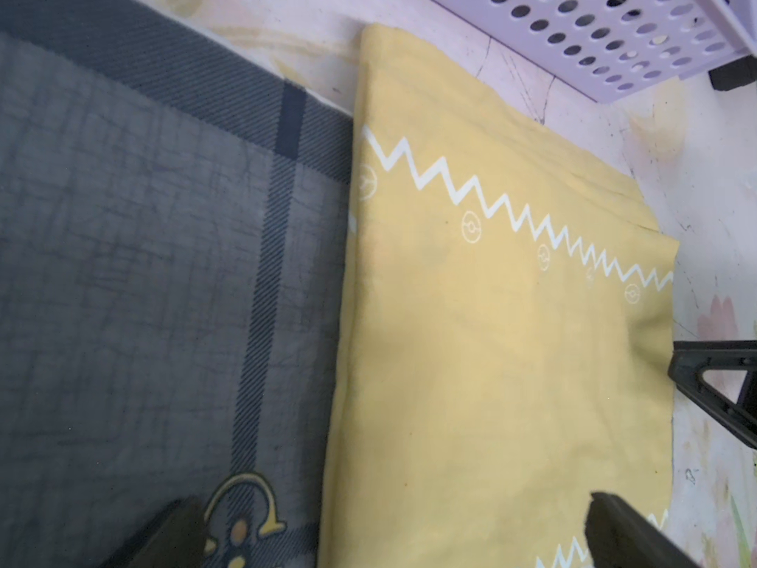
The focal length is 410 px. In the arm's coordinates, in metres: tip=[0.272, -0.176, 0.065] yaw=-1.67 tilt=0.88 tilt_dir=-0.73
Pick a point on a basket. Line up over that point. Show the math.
Basket: pixel (624, 10)
Going straight down, the gripper lands at: (342, 494)
Offset right in the picture: about 0.118 m
Offset up in the picture: about 0.186 m
Picture right, in the arm's axes = (cos(yaw), sin(yaw)) = (cos(-1.67), sin(-1.67)) = (-0.099, -0.995)
Picture up, in the arm's axes = (-sin(yaw), cos(yaw)) = (0.995, -0.099)
Move = offset right * picture right + offset up * picture up = 0.118 * (-0.099, -0.995) + 0.186 * (0.995, -0.099) = (0.173, -0.136) m
Target = tip + move = (0.272, -0.176) + (0.173, -0.136) = (0.445, -0.312) m
Distance to move = sqrt(0.173^2 + (-0.136)^2) = 0.220 m
Already lined up (within 0.02 m)? 0.220 >= 0.02, so no
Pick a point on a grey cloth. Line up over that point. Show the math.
Grey cloth: pixel (84, 187)
Going straight down, the gripper lands at: (342, 494)
Offset right in the picture: about -0.067 m
Offset up in the picture: about 0.071 m
Picture right, in the arm's axes = (cos(yaw), sin(yaw)) = (cos(-1.67), sin(-1.67)) = (-0.099, -0.995)
Picture up, in the arm's axes = (-sin(yaw), cos(yaw)) = (0.995, -0.099)
Move = offset right * picture right + offset up * picture up = -0.067 * (-0.099, -0.995) + 0.071 * (0.995, -0.099) = (0.077, 0.060) m
Target = tip + move = (0.272, -0.176) + (0.077, 0.060) = (0.349, -0.116) m
Distance to move = sqrt(0.077^2 + 0.060^2) = 0.098 m
Already lined up (within 0.02 m)? 0.098 >= 0.02, so no
